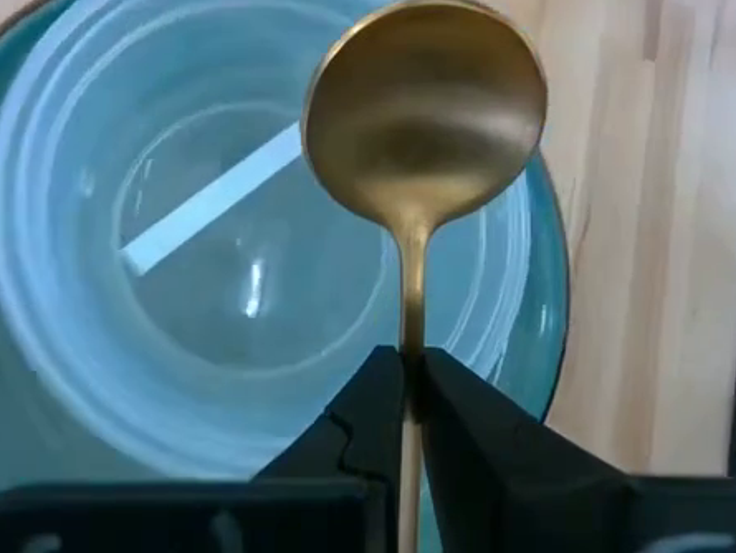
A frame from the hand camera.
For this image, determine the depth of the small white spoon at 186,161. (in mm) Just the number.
No small white spoon in view.
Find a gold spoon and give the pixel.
424,98
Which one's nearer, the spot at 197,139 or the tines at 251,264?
Tines not visible.
